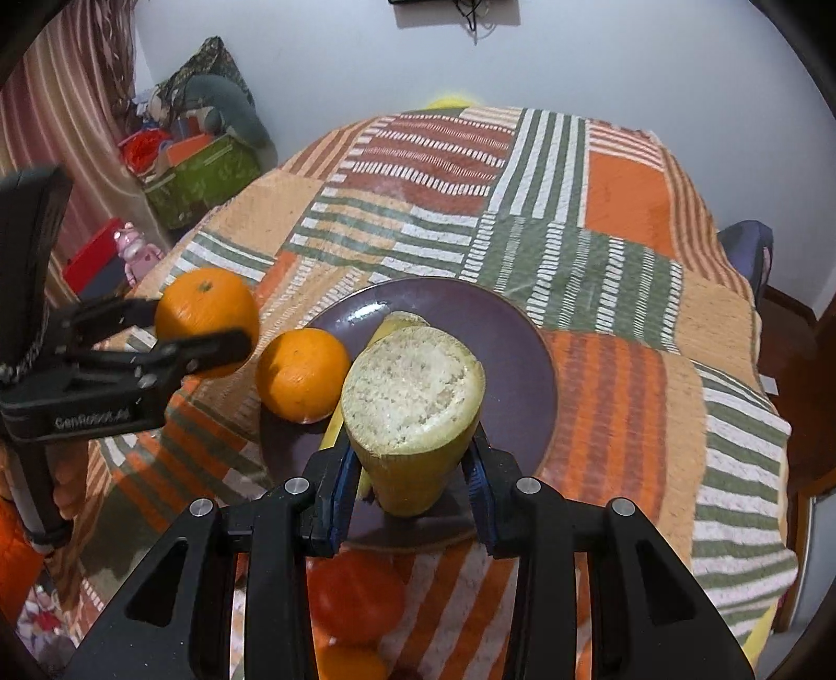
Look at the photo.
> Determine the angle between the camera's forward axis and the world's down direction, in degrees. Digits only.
43
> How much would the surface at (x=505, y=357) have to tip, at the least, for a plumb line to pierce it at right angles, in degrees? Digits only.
16
